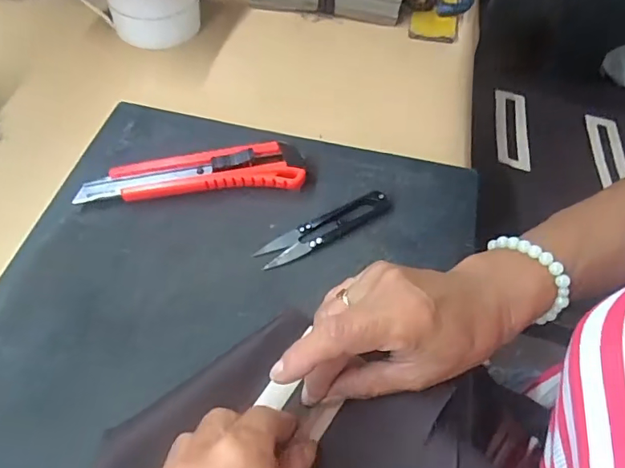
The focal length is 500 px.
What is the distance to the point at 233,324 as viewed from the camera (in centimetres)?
30.4

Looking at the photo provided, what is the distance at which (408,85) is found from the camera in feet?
1.775

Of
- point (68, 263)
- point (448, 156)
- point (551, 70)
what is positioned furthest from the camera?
point (551, 70)

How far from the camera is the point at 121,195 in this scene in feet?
1.104

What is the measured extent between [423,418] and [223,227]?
0.176 metres

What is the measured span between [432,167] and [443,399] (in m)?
0.186

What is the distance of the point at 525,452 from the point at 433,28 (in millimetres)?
408

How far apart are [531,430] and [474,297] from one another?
0.506 ft

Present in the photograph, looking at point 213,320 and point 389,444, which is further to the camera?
point 213,320

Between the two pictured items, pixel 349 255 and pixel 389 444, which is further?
pixel 349 255

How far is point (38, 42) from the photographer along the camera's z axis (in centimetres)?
46.3

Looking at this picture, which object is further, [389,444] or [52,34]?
[52,34]

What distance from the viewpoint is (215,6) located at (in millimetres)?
541

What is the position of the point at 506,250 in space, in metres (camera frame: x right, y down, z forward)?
(0.119, 0.010, 0.303)

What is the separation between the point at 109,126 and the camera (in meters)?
0.390

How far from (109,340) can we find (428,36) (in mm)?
420

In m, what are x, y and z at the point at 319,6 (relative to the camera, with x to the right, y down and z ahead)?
(0.008, -0.239, 0.519)

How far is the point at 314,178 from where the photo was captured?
14.57 inches

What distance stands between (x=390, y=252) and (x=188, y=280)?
0.137 metres

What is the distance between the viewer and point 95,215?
339 mm

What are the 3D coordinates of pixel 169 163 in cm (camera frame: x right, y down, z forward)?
(-10.1, -5.0, 35.0)

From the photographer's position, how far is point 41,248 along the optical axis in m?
0.327

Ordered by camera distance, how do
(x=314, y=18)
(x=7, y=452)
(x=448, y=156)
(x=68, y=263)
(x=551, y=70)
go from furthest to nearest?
(x=551, y=70) > (x=448, y=156) > (x=314, y=18) > (x=68, y=263) > (x=7, y=452)
